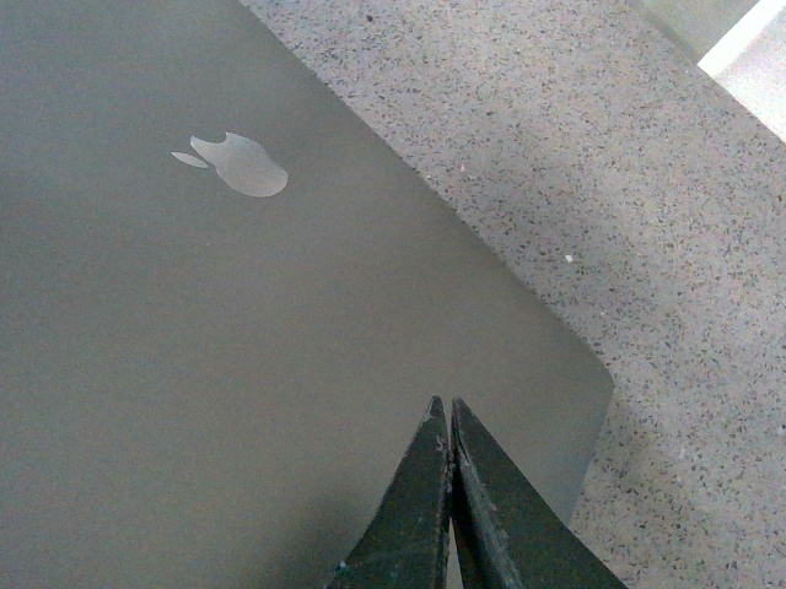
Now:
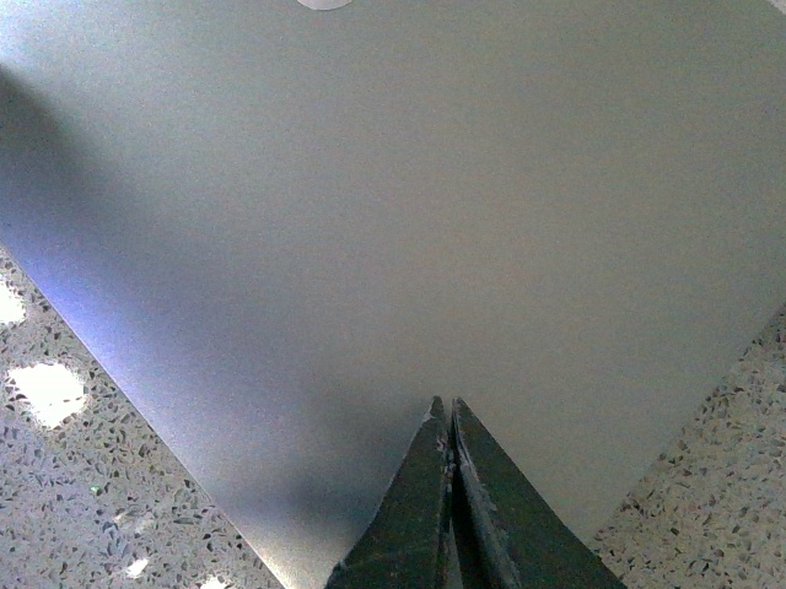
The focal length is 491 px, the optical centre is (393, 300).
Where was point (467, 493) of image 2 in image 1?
on the gripper
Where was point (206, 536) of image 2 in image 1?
out of view
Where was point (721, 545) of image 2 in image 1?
out of view
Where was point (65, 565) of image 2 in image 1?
out of view
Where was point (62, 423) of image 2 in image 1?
out of view
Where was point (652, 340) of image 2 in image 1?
hidden
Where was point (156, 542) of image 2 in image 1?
out of view
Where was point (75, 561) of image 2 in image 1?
out of view
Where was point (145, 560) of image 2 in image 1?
out of view
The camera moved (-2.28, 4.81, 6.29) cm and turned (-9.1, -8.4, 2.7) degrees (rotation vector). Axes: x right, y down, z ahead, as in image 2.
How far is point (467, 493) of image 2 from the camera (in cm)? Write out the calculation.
Same point in image 1: it moves with the camera, so can't triangulate
Depth ~ 7.9 cm
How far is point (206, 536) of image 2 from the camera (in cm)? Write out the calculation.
Same point in image 1: out of view, so can't triangulate
Depth ~ 13.5 cm
